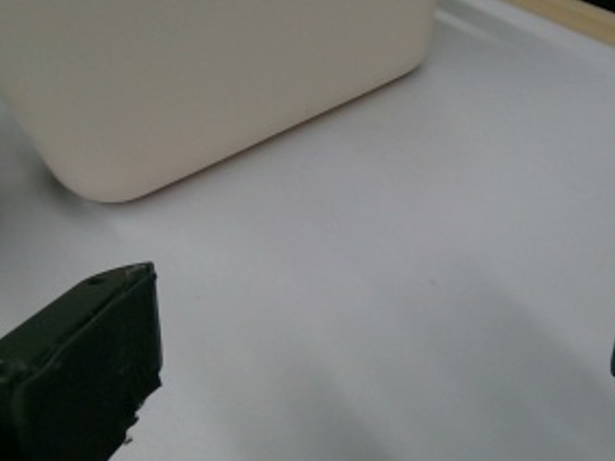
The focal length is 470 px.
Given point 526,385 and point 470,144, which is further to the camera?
point 470,144

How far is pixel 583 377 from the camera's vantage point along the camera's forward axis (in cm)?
17.0

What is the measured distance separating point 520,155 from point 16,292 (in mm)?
263

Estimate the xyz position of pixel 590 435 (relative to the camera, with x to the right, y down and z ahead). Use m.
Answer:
(0.099, 0.072, 0.156)

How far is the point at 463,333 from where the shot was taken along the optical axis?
188 mm

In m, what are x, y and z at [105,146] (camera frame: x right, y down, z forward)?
(-0.092, -0.038, 0.223)

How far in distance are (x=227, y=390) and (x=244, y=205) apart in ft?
0.33

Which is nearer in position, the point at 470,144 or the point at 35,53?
the point at 35,53

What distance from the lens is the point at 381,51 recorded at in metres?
0.28

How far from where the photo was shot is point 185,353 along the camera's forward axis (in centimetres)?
19.6

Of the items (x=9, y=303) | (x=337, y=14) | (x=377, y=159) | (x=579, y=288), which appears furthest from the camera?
(x=377, y=159)

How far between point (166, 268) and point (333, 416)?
0.349 ft

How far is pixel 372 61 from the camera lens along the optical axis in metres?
0.28

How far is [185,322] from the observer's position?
8.09 inches

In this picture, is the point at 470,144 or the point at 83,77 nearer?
the point at 83,77

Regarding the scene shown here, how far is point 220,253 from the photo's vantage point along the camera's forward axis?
22.9 centimetres

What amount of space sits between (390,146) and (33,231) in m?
0.20

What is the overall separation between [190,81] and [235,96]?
0.084 feet

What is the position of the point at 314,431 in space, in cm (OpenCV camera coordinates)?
(0.3, 7.3, 16.9)

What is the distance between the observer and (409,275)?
209mm

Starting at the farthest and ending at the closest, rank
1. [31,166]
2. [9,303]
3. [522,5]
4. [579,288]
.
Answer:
1. [522,5]
2. [31,166]
3. [9,303]
4. [579,288]

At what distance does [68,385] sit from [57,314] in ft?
0.04

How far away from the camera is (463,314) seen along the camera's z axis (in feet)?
0.64
